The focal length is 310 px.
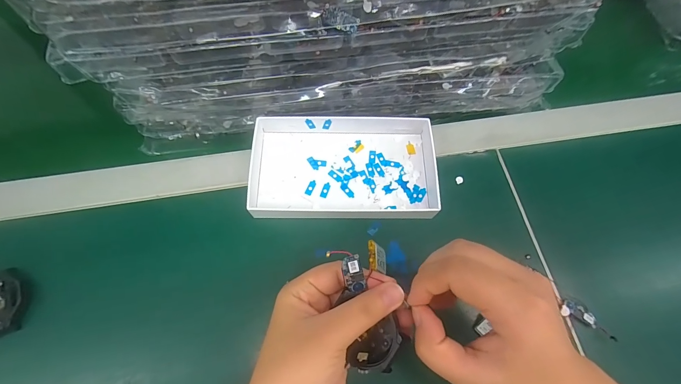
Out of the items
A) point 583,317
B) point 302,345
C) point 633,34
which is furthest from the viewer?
point 633,34

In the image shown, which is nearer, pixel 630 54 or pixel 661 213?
pixel 661 213

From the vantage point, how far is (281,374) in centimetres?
17.5

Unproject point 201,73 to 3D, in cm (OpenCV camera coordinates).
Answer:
(-12.2, -10.4, 27.6)

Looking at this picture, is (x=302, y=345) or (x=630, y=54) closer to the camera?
(x=302, y=345)

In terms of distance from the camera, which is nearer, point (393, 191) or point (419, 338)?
point (419, 338)

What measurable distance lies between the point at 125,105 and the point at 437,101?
309 millimetres

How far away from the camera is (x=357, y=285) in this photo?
0.204 meters

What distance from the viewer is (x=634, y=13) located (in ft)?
1.453

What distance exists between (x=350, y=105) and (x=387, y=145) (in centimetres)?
5.7

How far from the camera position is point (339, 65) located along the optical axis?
0.299m

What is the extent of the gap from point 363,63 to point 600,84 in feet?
1.551

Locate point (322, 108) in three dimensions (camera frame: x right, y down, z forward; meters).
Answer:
(-0.018, -0.088, 0.330)

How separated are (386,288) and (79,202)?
1.618 ft

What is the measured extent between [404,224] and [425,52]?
6.50 inches

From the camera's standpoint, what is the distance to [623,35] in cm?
46.6

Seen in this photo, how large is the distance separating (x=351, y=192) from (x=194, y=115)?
0.178 m

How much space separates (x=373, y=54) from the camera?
0.286m

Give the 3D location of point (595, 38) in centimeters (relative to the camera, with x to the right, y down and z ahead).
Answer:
(41.3, -24.8, 50.8)

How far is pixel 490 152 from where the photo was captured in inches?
13.09

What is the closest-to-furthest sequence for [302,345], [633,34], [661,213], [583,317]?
[302,345] < [583,317] < [661,213] < [633,34]

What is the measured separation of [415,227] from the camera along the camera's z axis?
309 mm

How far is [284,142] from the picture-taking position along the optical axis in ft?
1.086
